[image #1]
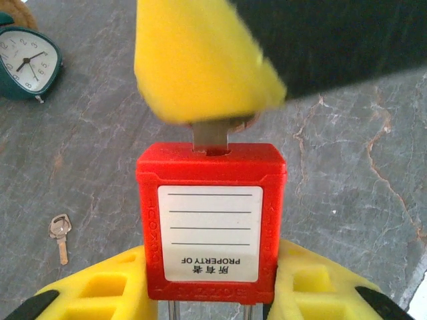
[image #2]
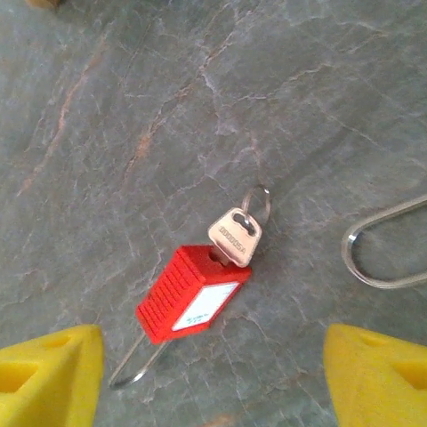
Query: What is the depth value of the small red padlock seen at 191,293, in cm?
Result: 15.0 centimeters
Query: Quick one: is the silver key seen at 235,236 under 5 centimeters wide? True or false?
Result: true
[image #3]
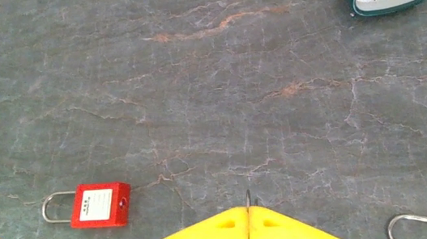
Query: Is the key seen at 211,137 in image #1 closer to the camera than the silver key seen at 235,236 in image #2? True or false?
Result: true
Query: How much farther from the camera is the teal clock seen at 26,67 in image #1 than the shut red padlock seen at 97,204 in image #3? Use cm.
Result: 4.9 centimeters
